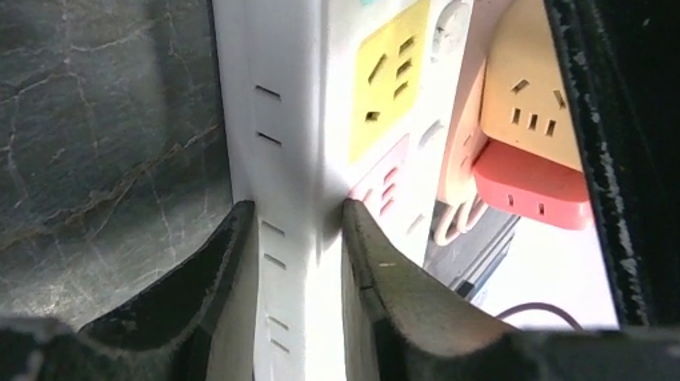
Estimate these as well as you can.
If the arm reached for the image centre instead of the socket @ x=524, y=112, which way would it need to shift to reach the socket @ x=524, y=112, left or right? Return JSON.

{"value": "right"}

Which side edge of the image is the socket @ x=524, y=112 not close to, right or left? Return JSON.

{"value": "left"}

